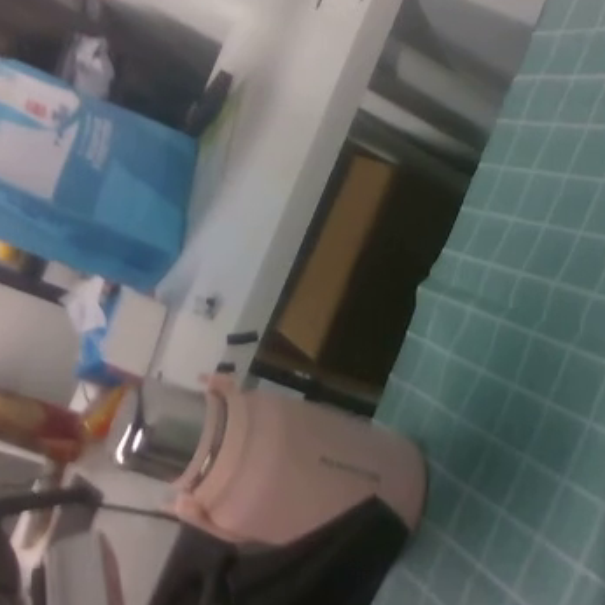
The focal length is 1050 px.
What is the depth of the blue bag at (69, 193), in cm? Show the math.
Actual span ≈ 25.2 cm
Edges: (46, 257), (105, 100)
Apparent span = √((105 − 46)² + (257 − 100)²) = 168 px
Depth = focal length × actual span / apparent span = 1050 × 25.2 / 168 = 157.5 cm
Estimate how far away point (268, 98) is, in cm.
152.1
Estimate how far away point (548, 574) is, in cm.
67.5
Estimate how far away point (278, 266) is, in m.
1.28
